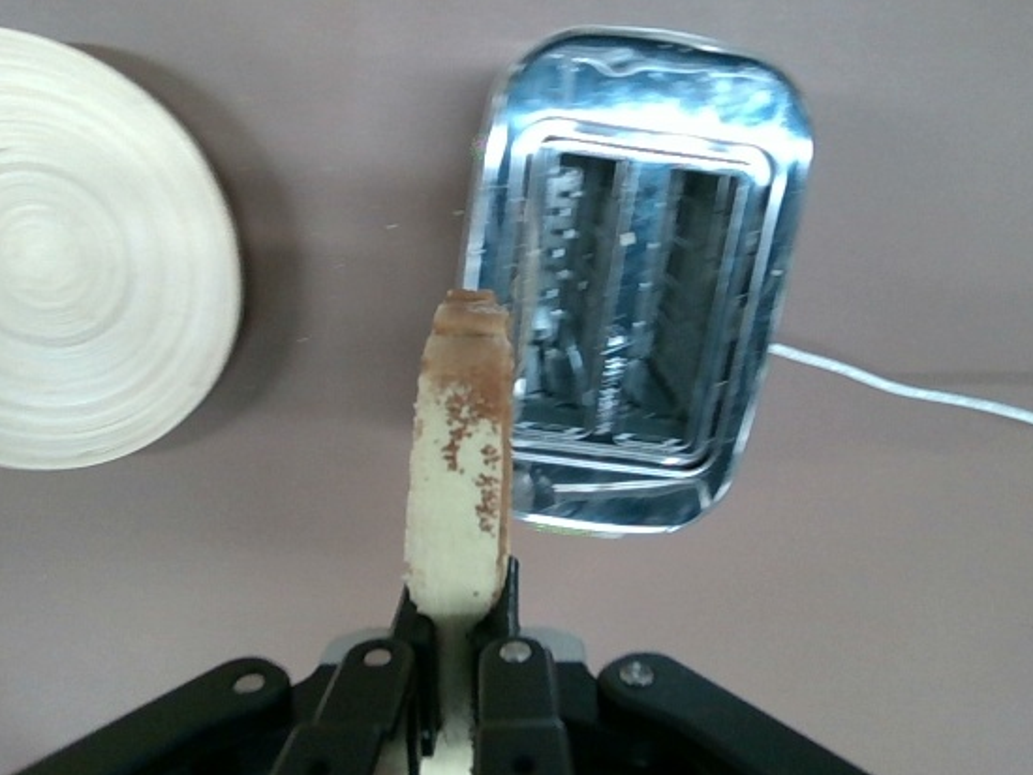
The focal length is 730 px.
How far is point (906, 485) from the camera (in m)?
0.576
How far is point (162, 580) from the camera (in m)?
0.598
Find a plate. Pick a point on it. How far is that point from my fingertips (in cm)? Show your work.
Where the fingertips would meet: pixel (463, 595), depth ≈ 16.4 cm
Plate: pixel (76, 258), depth ≈ 51.0 cm
Ahead = object depth - fingertip depth = 51.0 - 16.4 = 34.6 cm
Right of the fingertips ≈ -29.7 cm
Down from the fingertips ≈ -11.2 cm
Straight-line distance = sqrt(ahead^2 + right^2 + down^2) = sqrt(34.6^2 + (-29.7)^2 + (-11.2)^2) = 47.0 cm
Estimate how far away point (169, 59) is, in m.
0.489
